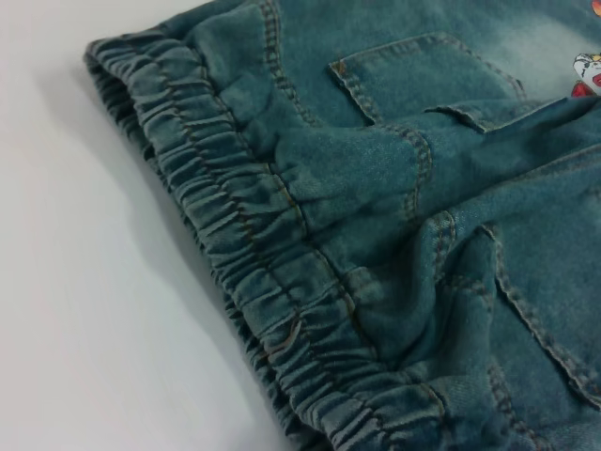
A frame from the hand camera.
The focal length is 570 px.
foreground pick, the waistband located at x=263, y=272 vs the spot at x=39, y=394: the spot at x=39, y=394
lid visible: no
